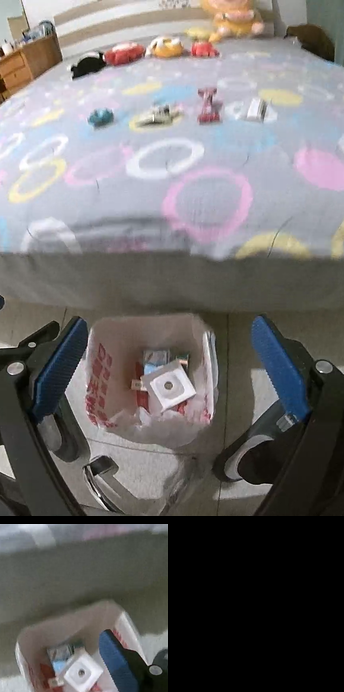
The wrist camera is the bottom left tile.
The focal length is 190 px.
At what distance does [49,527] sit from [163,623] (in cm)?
61.4

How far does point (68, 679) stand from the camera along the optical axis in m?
0.480

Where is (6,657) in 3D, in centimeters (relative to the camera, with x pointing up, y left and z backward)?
(-15.4, 22.0, -51.0)

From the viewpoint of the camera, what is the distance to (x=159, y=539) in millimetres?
231

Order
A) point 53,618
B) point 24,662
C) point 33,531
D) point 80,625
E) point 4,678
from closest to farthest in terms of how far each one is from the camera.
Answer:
point 33,531 < point 24,662 < point 53,618 < point 80,625 < point 4,678

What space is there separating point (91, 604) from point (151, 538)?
189mm

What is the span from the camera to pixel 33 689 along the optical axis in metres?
0.304

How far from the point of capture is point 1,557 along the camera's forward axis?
158mm

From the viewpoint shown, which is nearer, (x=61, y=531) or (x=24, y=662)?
(x=61, y=531)

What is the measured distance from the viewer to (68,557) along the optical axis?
0.202 m

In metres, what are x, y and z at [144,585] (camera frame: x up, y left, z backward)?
(0.044, -0.135, -0.398)

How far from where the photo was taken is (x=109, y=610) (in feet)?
1.311

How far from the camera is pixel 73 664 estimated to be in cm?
49.6

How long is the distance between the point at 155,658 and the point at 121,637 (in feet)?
0.892

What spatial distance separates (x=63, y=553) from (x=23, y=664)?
0.215 meters

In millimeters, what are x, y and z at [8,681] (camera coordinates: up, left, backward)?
(-219, 203, -487)

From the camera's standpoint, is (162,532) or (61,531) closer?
(61,531)

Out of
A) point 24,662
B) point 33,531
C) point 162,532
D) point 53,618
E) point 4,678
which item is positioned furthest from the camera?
point 4,678

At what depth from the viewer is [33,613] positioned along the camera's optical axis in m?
0.332

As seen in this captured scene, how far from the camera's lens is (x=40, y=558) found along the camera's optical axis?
0.185 m

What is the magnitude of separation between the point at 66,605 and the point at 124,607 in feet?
1.118

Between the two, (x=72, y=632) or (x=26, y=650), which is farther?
(x=72, y=632)

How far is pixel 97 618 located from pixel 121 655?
1.065 ft
